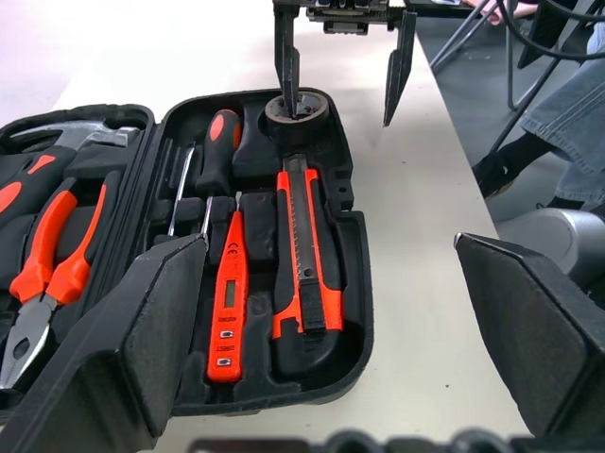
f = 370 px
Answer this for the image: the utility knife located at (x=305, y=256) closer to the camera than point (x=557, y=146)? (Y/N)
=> Y
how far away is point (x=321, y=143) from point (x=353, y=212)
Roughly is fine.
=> 3 inches
